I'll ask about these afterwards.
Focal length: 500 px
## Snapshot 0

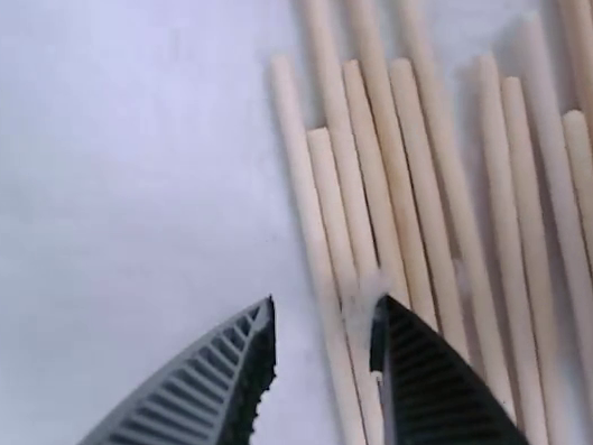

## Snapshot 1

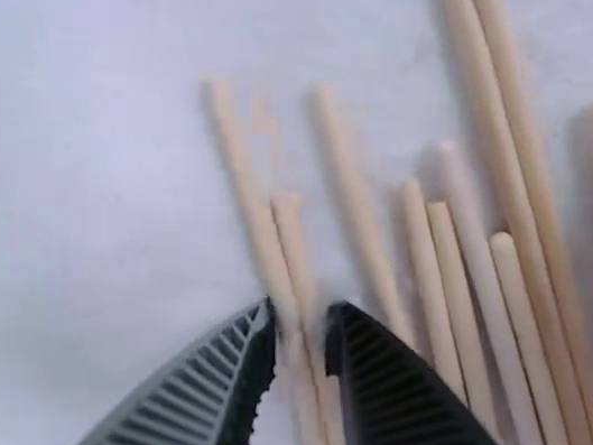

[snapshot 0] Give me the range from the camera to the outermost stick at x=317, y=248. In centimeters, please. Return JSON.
{"value_cm": 13.1}
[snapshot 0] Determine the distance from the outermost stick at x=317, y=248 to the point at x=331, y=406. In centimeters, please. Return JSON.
{"value_cm": 4.5}
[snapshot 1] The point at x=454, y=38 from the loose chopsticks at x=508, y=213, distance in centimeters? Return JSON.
{"value_cm": 4.0}
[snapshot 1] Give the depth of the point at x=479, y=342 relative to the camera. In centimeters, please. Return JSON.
{"value_cm": 12.1}
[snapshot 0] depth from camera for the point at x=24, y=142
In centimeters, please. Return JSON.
{"value_cm": 13.2}
